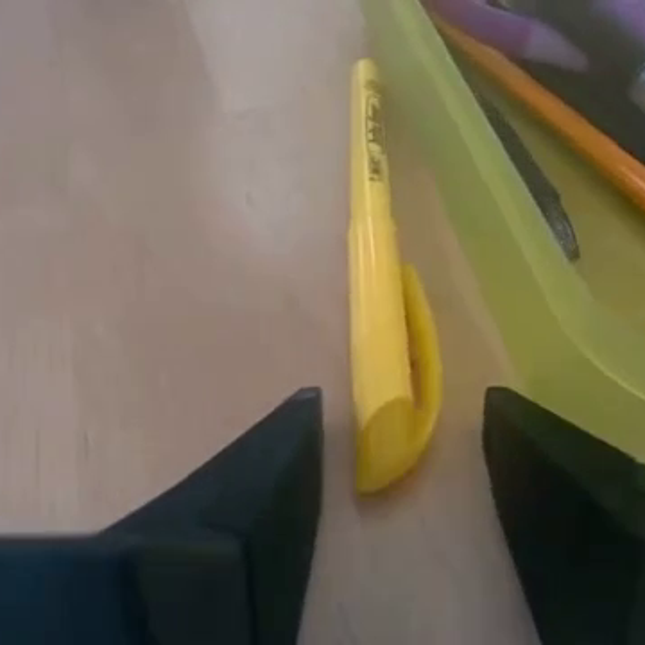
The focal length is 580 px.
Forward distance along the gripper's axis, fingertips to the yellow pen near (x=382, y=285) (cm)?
Something like 1.3 centimetres.
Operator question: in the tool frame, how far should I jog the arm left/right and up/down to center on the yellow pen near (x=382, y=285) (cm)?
It's 0.6 centimetres to the left and 2.2 centimetres up in the gripper's frame.
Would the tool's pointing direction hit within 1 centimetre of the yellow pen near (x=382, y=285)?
No.
